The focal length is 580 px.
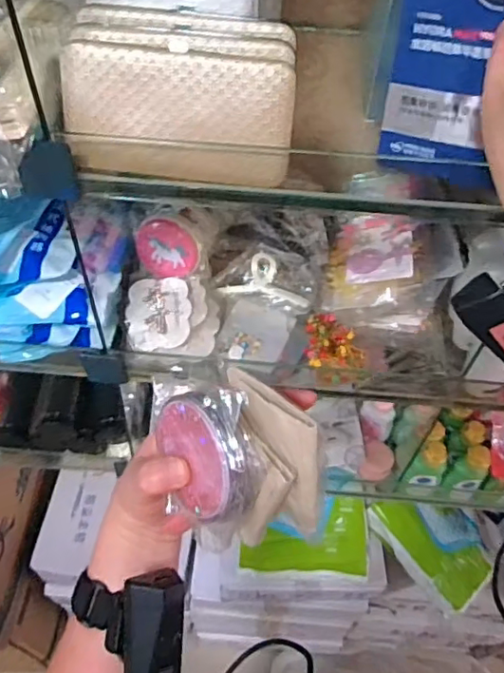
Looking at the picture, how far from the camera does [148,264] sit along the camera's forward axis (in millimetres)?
631

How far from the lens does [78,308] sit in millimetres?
567

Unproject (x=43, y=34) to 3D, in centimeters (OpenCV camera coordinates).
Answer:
(-14.3, -20.6, 39.2)

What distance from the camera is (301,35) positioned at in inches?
22.00

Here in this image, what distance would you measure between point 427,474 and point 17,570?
0.735 meters

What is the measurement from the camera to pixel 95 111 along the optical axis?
38.2cm

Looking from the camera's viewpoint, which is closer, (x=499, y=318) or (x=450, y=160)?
(x=499, y=318)

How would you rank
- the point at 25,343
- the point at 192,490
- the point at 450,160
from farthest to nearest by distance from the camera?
the point at 25,343
the point at 450,160
the point at 192,490

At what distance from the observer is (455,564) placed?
93.8 centimetres

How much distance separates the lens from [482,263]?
548mm

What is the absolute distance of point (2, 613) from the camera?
3.308 ft

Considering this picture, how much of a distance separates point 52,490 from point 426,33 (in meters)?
1.014

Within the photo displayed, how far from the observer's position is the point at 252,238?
25.16 inches

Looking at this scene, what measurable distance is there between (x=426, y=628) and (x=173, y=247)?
36.30 inches

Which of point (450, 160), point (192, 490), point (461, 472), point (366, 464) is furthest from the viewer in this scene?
point (366, 464)

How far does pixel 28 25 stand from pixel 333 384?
404mm

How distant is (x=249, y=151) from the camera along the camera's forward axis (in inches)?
15.11

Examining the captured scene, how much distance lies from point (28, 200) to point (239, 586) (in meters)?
0.656

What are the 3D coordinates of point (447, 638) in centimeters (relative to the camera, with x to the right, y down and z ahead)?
(36.6, 56.4, 109.4)

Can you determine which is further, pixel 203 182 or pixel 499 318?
pixel 203 182

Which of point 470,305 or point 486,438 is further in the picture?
point 486,438

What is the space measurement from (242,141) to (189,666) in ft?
3.563

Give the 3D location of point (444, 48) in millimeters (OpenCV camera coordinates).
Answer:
(123, -183, 365)
